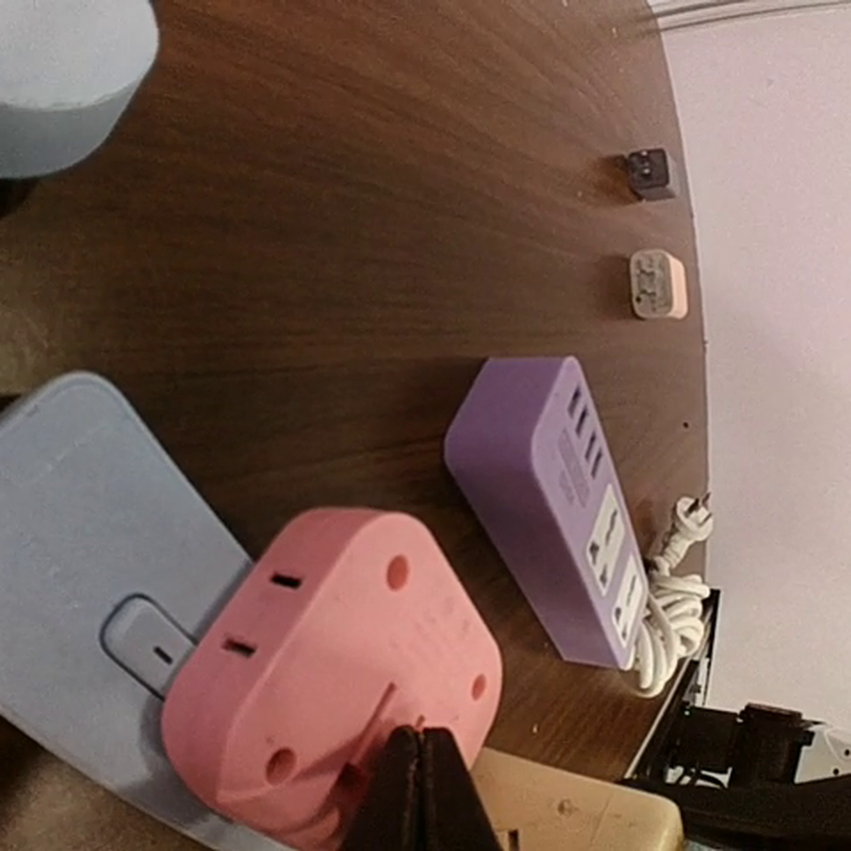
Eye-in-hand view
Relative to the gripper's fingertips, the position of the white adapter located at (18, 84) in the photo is higher.
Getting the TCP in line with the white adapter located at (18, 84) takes 4.6 centimeters left and 10.4 centimeters up.
